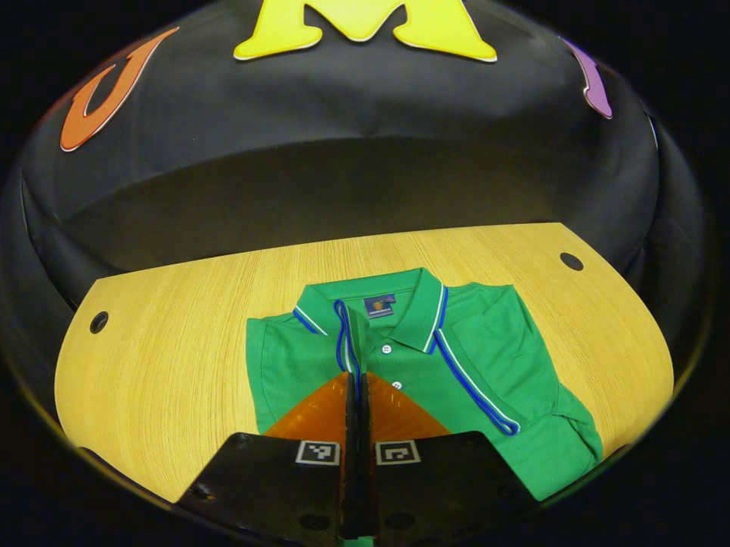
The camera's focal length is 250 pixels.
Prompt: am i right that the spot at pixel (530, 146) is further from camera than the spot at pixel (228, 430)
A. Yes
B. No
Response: A

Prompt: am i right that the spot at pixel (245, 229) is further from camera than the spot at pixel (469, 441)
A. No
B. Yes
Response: B

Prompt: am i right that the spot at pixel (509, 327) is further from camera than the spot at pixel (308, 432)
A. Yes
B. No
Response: A

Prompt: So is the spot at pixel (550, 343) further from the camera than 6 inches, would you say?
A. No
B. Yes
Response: B

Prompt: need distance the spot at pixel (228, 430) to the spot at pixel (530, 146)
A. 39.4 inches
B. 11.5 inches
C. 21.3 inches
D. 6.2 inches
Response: C

